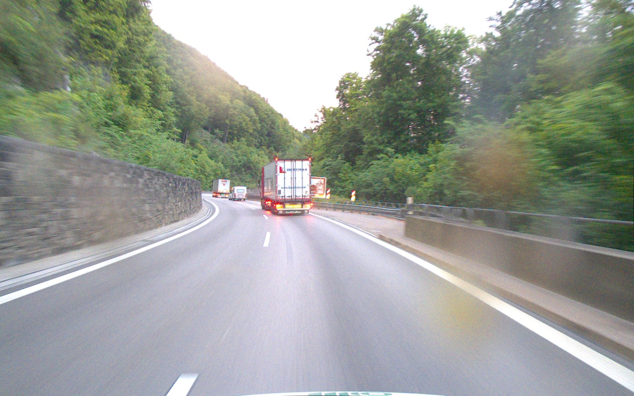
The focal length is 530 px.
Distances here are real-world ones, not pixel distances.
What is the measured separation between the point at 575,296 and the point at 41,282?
881 centimetres

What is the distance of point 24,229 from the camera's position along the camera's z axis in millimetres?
11581

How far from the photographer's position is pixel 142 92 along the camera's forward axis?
55.8 metres

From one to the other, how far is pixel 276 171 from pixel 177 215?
9.69 meters

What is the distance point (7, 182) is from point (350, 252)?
820 centimetres

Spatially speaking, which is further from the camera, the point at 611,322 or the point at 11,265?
the point at 11,265

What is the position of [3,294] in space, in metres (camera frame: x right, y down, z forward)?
(-5.04, 1.50, 8.41)

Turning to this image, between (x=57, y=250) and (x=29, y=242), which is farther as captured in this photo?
(x=57, y=250)

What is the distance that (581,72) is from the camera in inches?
568

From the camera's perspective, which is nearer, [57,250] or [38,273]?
[38,273]

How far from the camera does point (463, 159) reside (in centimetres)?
3244

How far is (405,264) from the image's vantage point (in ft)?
38.8

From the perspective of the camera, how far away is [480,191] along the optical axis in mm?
31356

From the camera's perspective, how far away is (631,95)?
50.2 feet

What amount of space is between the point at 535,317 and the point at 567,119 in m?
17.8

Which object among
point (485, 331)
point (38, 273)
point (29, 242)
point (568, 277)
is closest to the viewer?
point (485, 331)

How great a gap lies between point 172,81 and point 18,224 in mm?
66144

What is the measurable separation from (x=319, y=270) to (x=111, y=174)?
9706 mm

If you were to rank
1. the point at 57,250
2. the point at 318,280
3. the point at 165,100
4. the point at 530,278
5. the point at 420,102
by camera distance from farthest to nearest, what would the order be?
the point at 420,102 > the point at 165,100 > the point at 57,250 > the point at 318,280 > the point at 530,278

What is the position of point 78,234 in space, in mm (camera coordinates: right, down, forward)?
(-6604, 1026, 14448)

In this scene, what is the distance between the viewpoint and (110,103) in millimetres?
33041

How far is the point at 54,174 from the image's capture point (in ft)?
43.1

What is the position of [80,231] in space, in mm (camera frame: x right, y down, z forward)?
(-6618, 957, 14578)
